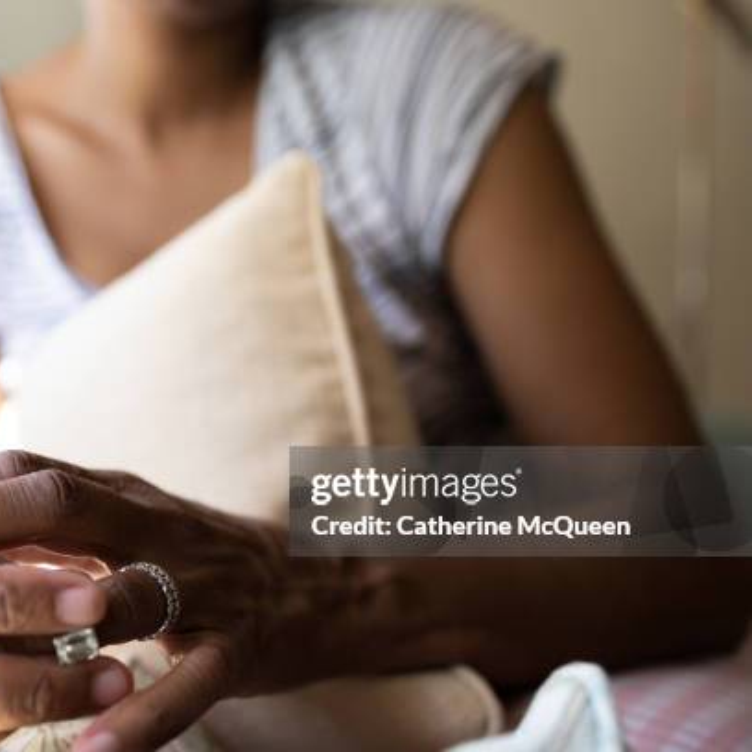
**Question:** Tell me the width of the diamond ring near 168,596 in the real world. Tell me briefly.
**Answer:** 0.019 metres wide.

